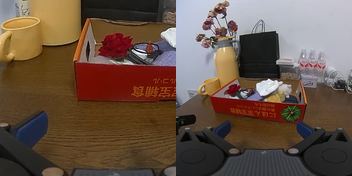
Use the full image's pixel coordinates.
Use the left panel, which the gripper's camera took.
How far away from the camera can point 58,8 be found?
47.2cm

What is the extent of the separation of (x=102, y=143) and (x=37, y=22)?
31.1 cm

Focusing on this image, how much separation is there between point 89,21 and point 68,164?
0.338 metres

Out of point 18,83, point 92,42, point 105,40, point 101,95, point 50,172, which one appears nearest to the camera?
point 50,172

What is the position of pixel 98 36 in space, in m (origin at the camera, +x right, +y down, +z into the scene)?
(0.024, -0.126, 0.504)

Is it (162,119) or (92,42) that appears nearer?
(162,119)

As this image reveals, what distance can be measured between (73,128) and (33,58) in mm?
239

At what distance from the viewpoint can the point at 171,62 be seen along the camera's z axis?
12.88 inches

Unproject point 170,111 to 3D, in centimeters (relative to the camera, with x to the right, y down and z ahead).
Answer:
(12.7, 3.9, 30.9)

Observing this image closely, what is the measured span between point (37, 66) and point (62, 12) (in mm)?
149

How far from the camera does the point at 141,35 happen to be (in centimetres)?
49.2

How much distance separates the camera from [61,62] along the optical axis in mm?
449

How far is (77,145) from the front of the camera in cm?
26.4

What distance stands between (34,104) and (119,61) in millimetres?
159

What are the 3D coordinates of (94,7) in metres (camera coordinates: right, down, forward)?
(0.017, -0.245, 0.604)

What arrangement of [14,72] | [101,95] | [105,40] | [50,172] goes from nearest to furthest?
[50,172] → [101,95] → [105,40] → [14,72]

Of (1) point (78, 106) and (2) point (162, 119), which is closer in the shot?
(2) point (162, 119)

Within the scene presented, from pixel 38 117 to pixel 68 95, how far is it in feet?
0.736

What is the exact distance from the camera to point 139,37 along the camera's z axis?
0.495 m

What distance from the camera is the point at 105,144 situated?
265 millimetres

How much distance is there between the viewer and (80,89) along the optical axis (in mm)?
321

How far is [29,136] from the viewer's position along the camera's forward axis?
120mm

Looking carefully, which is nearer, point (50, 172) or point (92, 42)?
point (50, 172)
